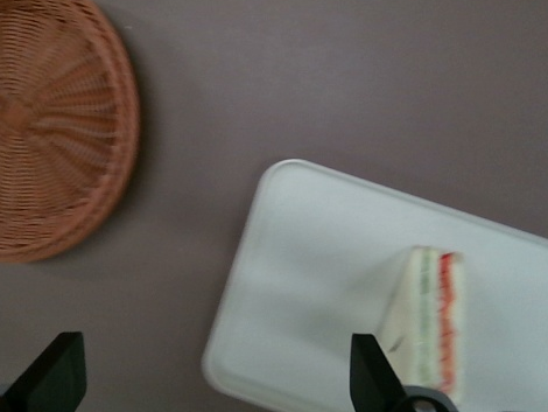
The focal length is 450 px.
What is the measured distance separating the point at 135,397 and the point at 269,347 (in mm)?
170

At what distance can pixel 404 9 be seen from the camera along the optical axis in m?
0.435

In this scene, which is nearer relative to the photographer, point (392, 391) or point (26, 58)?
point (392, 391)

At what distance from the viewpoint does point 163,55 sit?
45.7cm

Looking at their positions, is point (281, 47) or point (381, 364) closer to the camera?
point (381, 364)

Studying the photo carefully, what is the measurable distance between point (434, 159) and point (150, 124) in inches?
11.46

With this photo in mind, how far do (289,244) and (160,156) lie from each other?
0.164 meters

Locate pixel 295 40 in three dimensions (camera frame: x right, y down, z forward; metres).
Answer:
(0.021, -0.165, 0.446)

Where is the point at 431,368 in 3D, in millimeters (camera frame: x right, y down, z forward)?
(141, 145, 413)

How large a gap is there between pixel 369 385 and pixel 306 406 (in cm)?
41.5

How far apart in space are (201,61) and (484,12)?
27.7cm

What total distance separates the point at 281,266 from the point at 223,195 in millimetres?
97

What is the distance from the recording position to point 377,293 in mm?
478

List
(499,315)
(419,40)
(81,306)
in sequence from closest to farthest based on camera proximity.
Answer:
1. (419,40)
2. (499,315)
3. (81,306)

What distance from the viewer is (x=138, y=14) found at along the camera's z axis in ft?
1.484

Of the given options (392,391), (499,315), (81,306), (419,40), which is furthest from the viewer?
(81,306)

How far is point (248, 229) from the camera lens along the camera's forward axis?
18.76 inches

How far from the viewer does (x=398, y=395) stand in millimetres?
116

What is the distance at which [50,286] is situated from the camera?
1.655 feet

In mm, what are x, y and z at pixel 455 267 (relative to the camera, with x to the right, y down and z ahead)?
(181, 62, 462)

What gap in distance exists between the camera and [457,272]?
46.0cm

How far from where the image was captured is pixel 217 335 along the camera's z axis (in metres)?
0.497

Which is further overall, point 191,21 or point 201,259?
point 201,259
